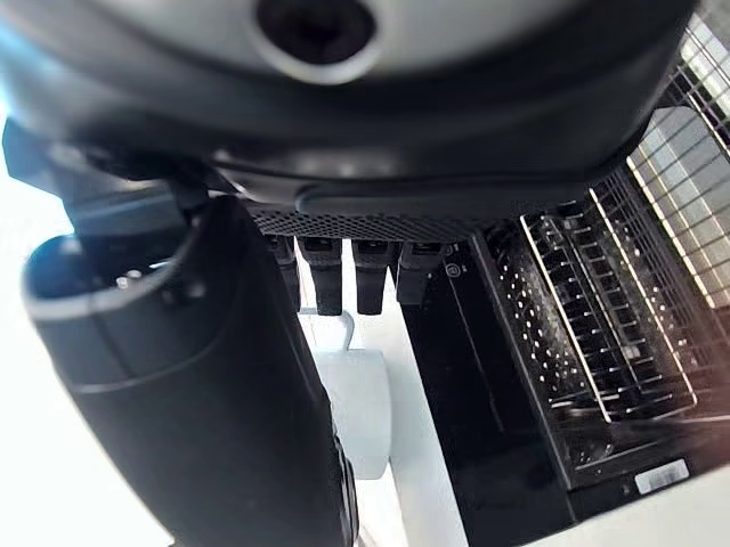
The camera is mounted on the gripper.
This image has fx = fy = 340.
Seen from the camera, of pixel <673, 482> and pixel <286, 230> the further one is pixel <673, 482>.
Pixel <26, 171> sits 0.05 m from the camera.
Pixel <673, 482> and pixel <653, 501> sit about 0.03 m from each other.
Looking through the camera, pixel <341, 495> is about 0.09 m away.
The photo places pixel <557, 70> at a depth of 0.04 m.
